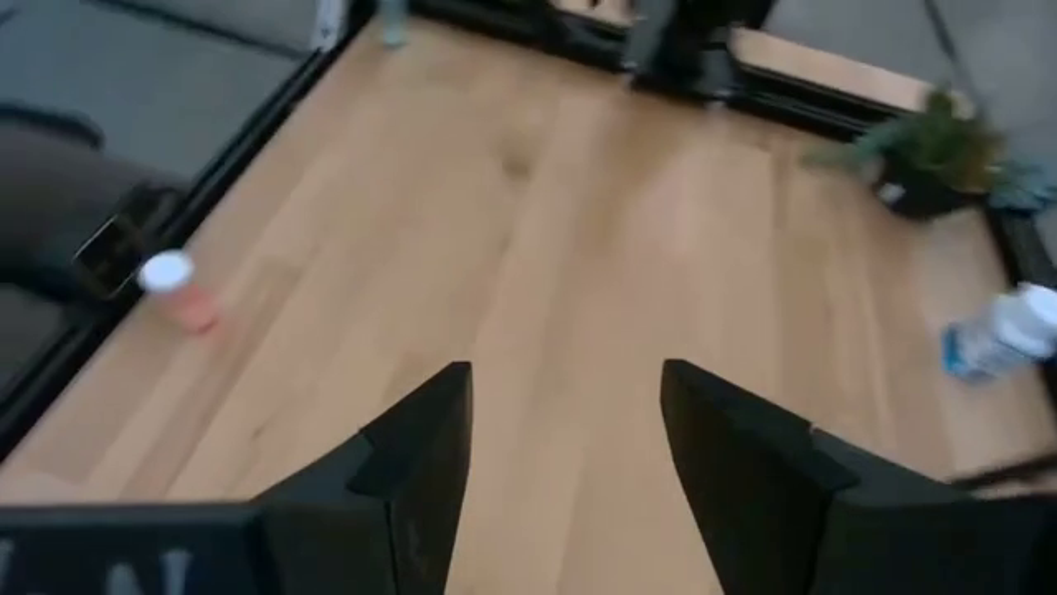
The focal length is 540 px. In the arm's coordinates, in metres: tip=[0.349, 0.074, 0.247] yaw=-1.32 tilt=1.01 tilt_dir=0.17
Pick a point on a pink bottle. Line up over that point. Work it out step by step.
Pink bottle: pixel (167, 273)
Spot straight below the gripper: (490, 587)
Gap right in the image ≈ -0.211 m
Gap up in the image ≈ 0.154 m
Image right, in the arm's axes = (cos(yaw), sin(yaw)) = (cos(-1.32), sin(-1.32)) = (0.248, -0.969)
Image up, in the arm's axes = (-sin(yaw), cos(yaw)) = (0.969, 0.248)
Move = gap right · image right + gap up · image up = -0.211 · (0.248, -0.969) + 0.154 · (0.969, 0.248) = (0.097, 0.243) m
New position = tip + move = (0.349, 0.074) + (0.097, 0.243) = (0.446, 0.317) m
Distance to move = √(0.097² + 0.243²) = 0.262 m
Lined up before moving (within 0.02 m)? 0.262 ≥ 0.02, so no
